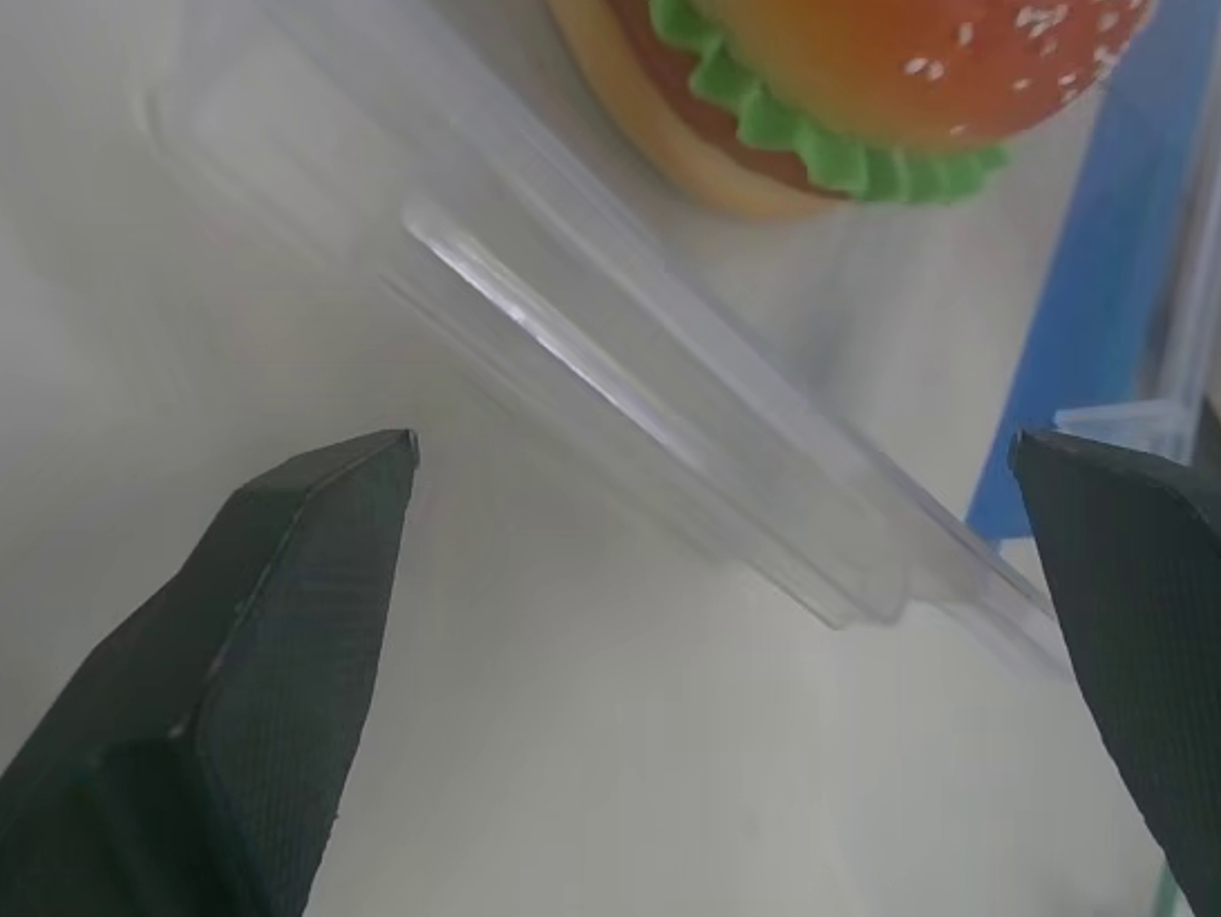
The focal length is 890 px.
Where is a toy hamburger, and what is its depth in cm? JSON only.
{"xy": [815, 27], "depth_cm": 11.9}
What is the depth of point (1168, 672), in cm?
7.2
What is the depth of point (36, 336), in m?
0.100
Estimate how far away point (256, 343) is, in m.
0.111
